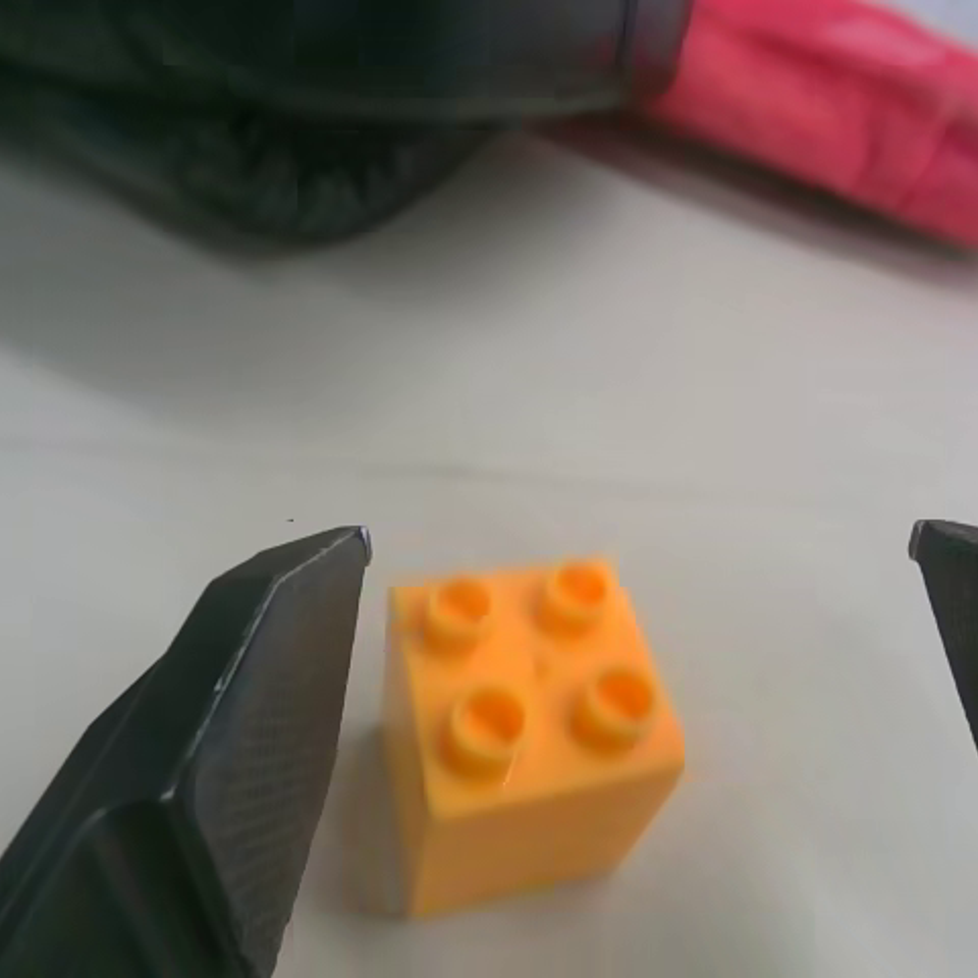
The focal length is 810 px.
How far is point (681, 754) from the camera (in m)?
0.10
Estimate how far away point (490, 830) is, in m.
0.10
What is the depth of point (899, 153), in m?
0.29
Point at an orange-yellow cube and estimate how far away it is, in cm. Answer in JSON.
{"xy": [534, 744], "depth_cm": 10.0}
